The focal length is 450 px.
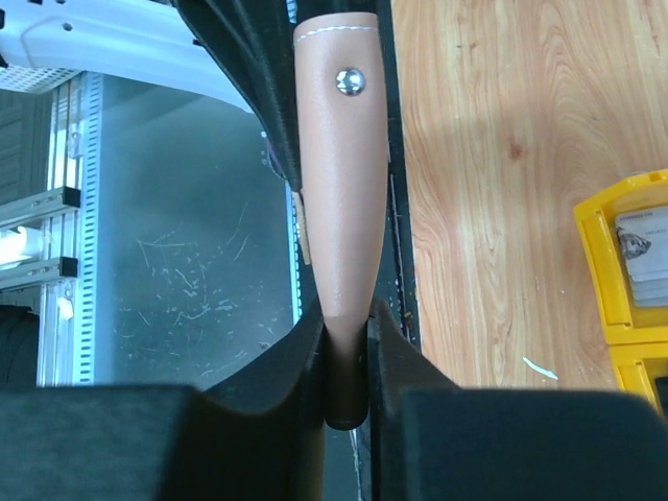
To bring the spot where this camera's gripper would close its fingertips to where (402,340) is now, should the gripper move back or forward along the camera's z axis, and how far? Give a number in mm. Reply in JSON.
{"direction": "back", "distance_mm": 46}

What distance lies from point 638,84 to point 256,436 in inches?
18.67

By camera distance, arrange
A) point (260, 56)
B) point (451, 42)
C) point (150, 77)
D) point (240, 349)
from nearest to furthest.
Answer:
point (260, 56) < point (150, 77) < point (451, 42) < point (240, 349)

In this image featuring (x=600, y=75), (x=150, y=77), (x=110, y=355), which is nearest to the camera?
(x=150, y=77)

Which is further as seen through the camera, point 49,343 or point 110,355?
point 49,343

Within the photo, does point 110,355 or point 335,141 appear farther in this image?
point 110,355

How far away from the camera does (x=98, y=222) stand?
702 mm

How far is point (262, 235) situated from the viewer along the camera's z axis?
1.822ft

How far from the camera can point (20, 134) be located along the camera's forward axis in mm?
2370

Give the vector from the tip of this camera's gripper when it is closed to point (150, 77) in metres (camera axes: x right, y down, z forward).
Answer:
(-0.148, -0.153, 0.209)

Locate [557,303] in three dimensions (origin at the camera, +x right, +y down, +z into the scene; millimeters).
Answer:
(204, 48, 392)

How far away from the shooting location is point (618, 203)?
337 millimetres

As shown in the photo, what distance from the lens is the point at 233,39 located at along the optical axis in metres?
0.146

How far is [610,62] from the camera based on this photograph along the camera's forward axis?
400mm

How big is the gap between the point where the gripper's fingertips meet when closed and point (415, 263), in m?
0.323

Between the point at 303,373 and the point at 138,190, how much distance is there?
65.7 cm

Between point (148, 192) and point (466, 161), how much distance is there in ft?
1.479

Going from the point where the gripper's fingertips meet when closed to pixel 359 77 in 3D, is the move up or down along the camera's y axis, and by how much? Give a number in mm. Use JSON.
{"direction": "up", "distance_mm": 60}

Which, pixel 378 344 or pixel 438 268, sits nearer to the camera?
pixel 378 344

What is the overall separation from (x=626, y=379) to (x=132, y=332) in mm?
588

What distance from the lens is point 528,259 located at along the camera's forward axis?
41.0cm

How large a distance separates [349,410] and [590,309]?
1.135ft

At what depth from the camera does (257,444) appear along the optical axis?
0.171ft

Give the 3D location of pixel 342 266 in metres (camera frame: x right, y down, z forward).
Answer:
(0.003, 0.004, 0.113)

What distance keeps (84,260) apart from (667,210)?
74.5 centimetres

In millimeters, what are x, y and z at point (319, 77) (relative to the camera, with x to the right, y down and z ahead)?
(-3, -41, 107)

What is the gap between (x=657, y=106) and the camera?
37.6 cm
